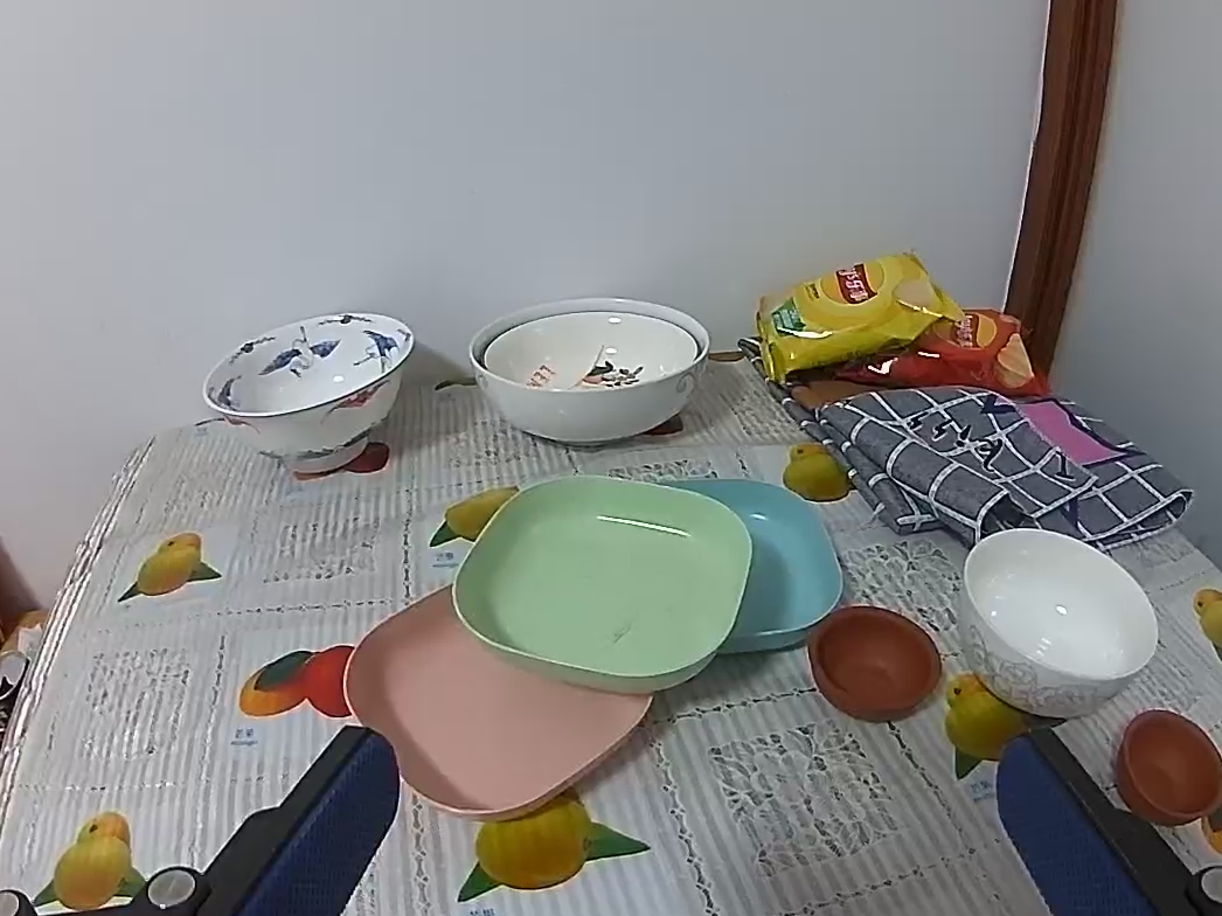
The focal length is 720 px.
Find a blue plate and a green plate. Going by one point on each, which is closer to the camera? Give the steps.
Blue plate: at (791, 590), depth ≈ 43.4 cm
Green plate: at (609, 584), depth ≈ 38.3 cm
Comparison: 38.3 < 43.4
Closer: green plate
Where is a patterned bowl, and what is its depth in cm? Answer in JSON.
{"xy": [304, 362], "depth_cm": 55.7}
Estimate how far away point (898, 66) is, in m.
0.590
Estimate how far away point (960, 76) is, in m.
0.610
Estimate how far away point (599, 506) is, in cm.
41.6
